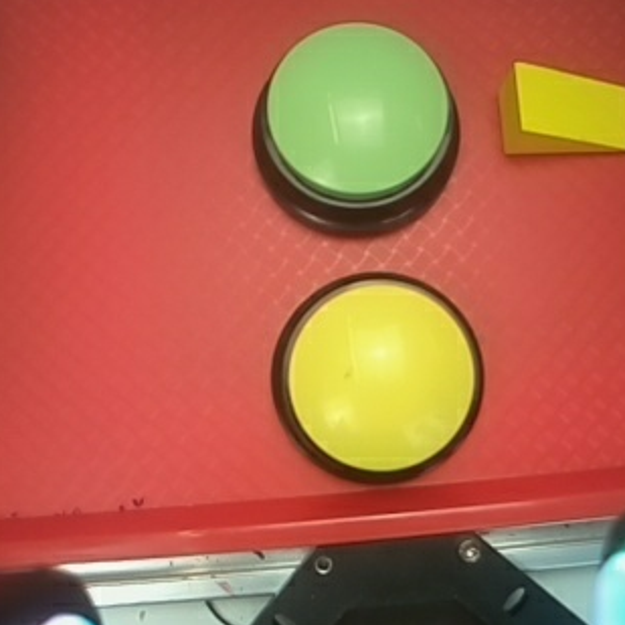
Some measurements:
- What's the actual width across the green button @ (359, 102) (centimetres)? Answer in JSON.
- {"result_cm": 7.1}
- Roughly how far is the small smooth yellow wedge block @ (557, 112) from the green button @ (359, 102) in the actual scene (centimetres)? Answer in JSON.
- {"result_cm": 8.9}
